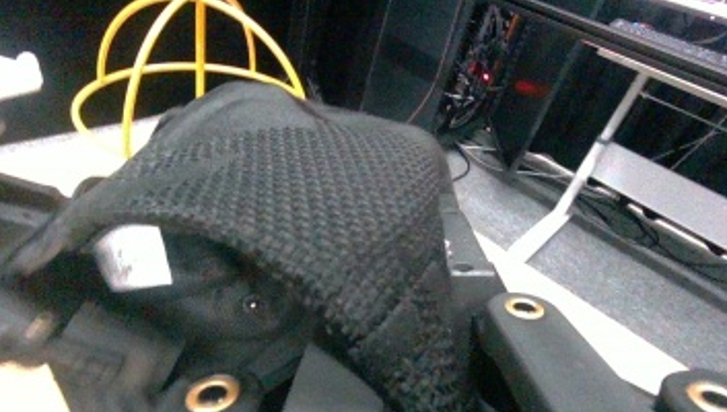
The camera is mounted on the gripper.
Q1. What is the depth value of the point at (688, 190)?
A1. 1462 millimeters

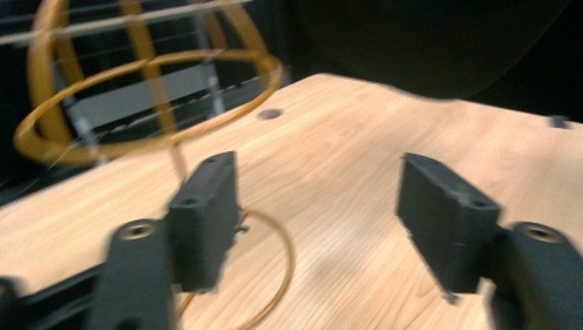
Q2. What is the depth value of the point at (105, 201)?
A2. 404 millimeters

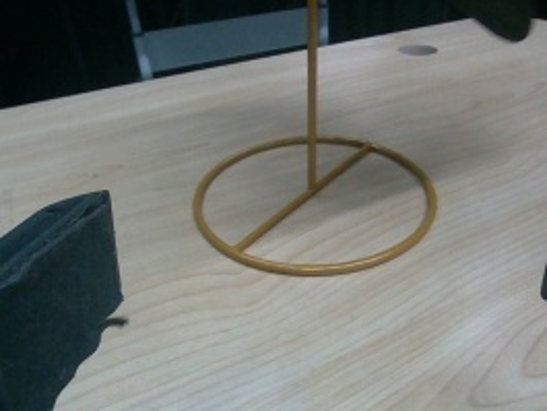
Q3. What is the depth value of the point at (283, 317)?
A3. 219 millimeters

